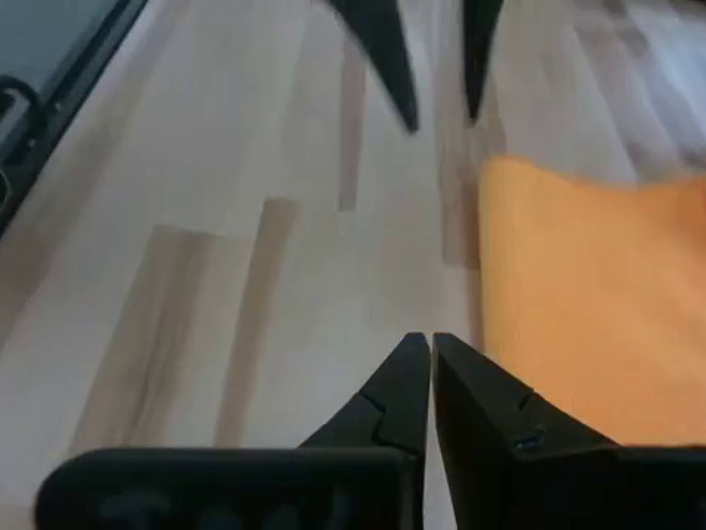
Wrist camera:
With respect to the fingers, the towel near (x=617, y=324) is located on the right.
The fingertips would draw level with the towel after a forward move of 11 centimeters.
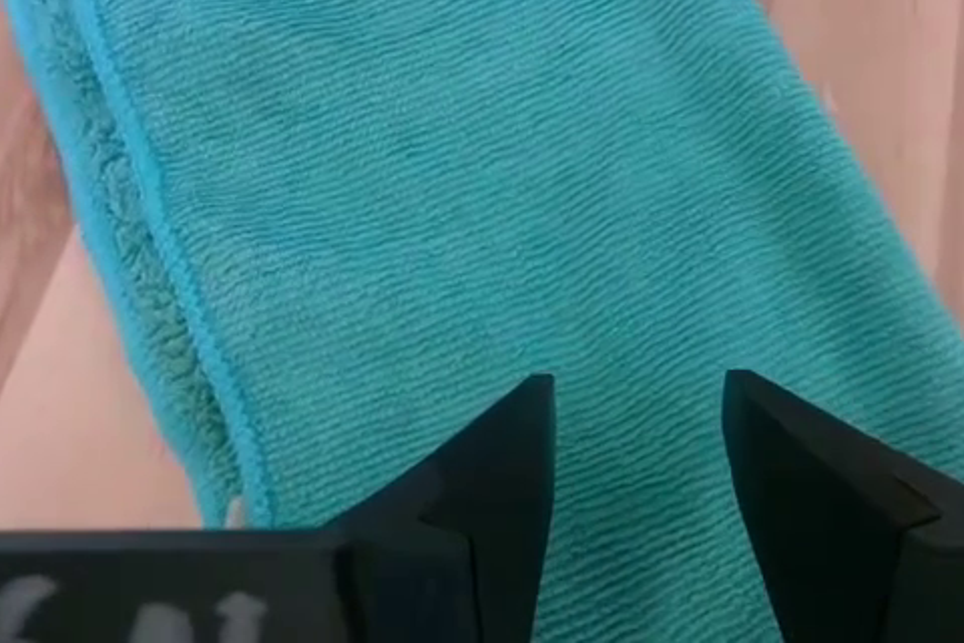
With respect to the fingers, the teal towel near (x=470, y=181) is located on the left.
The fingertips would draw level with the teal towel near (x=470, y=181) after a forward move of 4 centimeters.
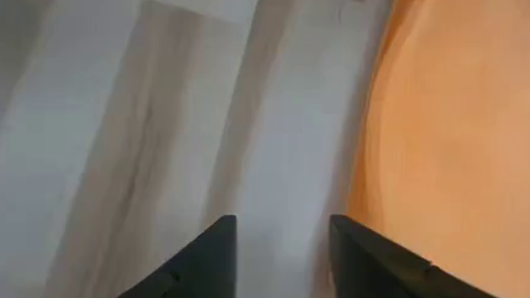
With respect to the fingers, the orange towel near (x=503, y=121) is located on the right.
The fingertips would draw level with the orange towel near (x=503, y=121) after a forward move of 6 centimeters.
